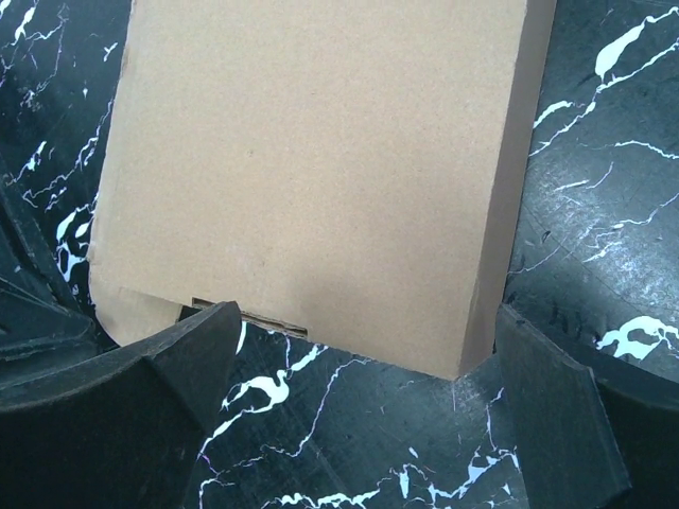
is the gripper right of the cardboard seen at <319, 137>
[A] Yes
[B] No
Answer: A
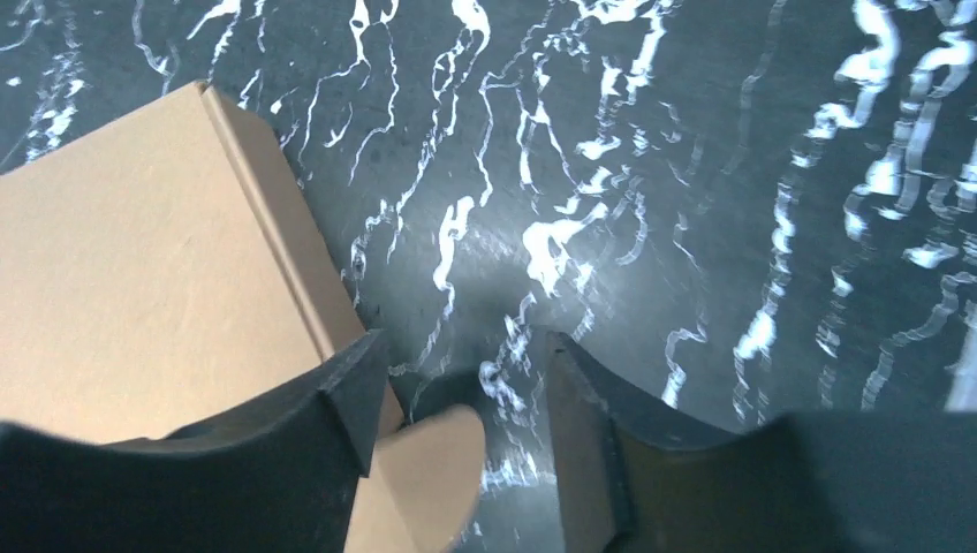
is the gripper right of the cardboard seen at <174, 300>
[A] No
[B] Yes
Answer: B
